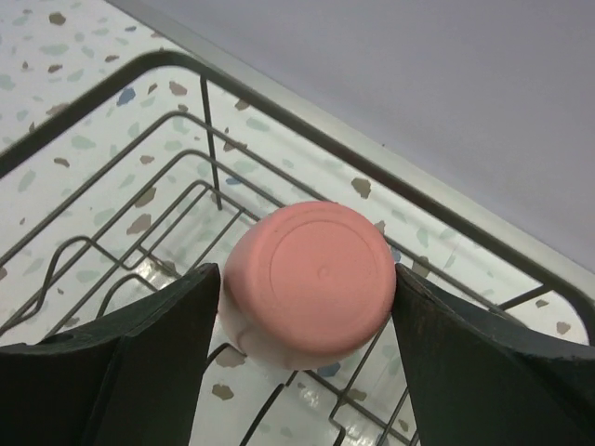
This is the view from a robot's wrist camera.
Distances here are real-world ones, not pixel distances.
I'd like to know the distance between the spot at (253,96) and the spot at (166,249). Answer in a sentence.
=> The distance of the spot at (253,96) from the spot at (166,249) is about 13.9 centimetres.
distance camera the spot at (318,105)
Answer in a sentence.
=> The spot at (318,105) has a depth from the camera of 33.9 centimetres.
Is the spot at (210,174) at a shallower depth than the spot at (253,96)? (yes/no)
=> No
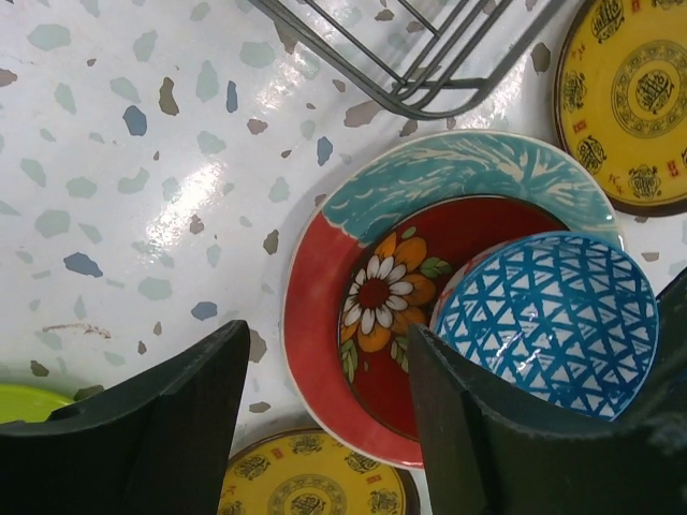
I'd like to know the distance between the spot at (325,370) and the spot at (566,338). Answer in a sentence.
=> The distance of the spot at (325,370) from the spot at (566,338) is about 14.3 centimetres.
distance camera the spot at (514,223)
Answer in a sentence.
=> The spot at (514,223) has a depth from the camera of 23.4 centimetres.
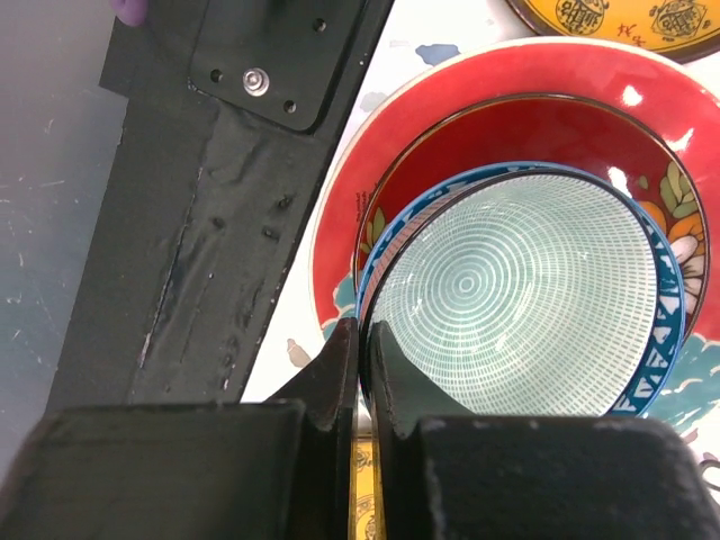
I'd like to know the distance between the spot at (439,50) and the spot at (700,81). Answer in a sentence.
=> The distance of the spot at (439,50) from the spot at (700,81) is about 11.3 centimetres.
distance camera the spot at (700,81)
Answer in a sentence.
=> The spot at (700,81) has a depth from the camera of 18.2 centimetres.
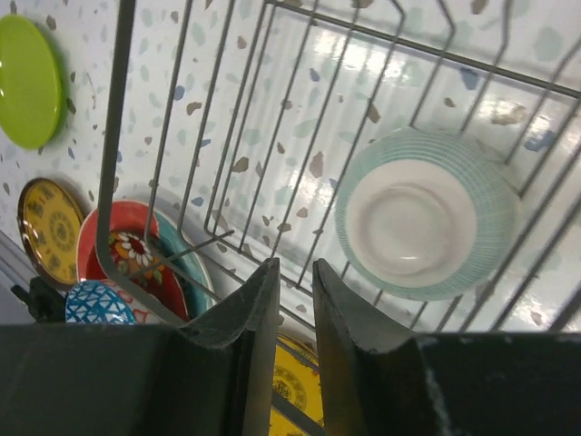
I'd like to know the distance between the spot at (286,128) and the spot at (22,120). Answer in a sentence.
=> The distance of the spot at (286,128) from the spot at (22,120) is about 37.4 centimetres.
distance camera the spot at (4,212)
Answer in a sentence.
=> The spot at (4,212) has a depth from the camera of 53.7 centimetres.
